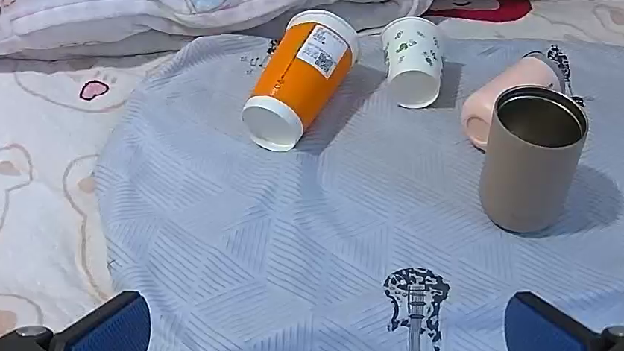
1. How broad is the small white patterned cup at (x=414, y=59)? Use centimetres.
6.0 centimetres
2. Camera-to-light blue cloth at (x=285, y=244) range? Use centimetres.
46.0 centimetres
3. I'd like the distance from the camera to the orange cup at (x=304, y=77). Use centimetres.
52.6 centimetres
4. Which one's further back, the small white patterned cup at (x=414, y=59) or the grey metal cup at (x=533, y=159)?
the small white patterned cup
